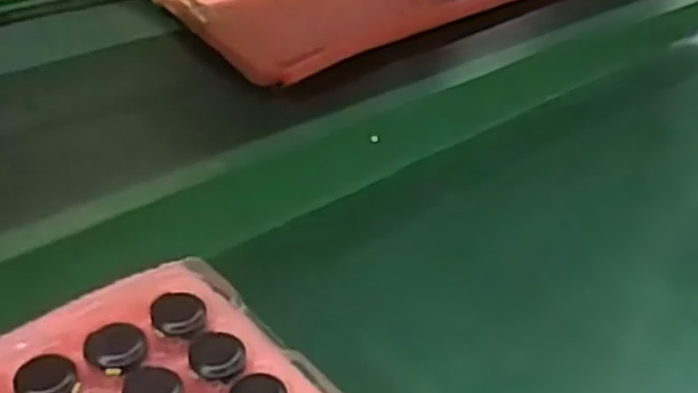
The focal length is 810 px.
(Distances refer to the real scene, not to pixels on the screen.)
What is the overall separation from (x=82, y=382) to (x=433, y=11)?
0.57 metres

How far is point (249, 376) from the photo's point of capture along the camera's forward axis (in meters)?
0.43

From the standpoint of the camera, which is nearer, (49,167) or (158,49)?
(49,167)

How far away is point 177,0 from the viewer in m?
0.78

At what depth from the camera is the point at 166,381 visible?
0.42 metres

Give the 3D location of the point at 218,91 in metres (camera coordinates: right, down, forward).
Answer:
(-0.123, -0.099, 0.775)

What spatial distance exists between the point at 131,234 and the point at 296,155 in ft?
0.46

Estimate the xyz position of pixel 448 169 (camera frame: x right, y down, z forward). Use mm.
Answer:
(79, -21, 641)

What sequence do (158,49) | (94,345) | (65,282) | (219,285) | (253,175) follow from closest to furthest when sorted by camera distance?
(94,345), (219,285), (65,282), (253,175), (158,49)

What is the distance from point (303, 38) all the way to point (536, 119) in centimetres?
23.4

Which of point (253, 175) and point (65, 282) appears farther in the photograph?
point (253, 175)

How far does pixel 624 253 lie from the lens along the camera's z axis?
604 millimetres

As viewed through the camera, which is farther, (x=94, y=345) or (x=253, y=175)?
(x=253, y=175)

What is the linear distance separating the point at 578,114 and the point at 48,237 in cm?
46.3

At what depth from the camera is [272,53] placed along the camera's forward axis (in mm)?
750

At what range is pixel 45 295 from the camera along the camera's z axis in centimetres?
57.2

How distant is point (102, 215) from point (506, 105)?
1.233 ft

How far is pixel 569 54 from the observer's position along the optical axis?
860 millimetres

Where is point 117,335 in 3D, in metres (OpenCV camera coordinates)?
(-0.122, 0.073, 0.441)

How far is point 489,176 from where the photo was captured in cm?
65.5

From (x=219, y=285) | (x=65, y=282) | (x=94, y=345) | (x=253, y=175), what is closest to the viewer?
(x=94, y=345)

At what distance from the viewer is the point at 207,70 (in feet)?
2.58

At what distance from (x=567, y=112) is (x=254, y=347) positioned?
0.42 meters
